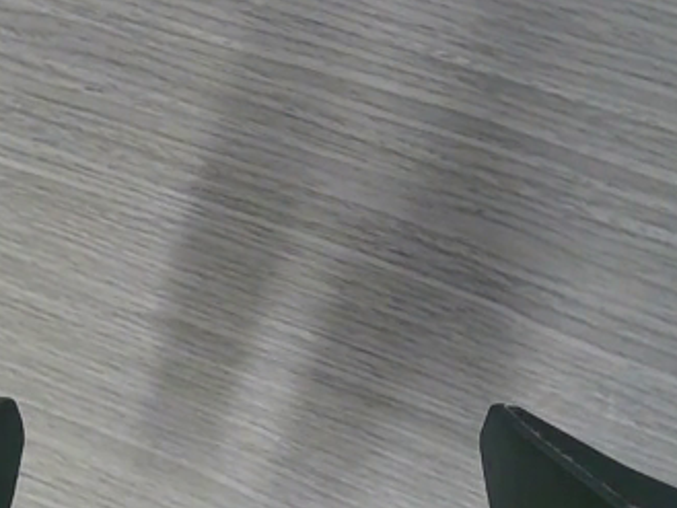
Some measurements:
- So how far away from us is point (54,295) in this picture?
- 224 mm
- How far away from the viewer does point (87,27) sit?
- 221 mm
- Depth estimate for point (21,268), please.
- 224 mm
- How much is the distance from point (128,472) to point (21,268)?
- 66 mm
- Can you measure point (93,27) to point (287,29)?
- 53 mm
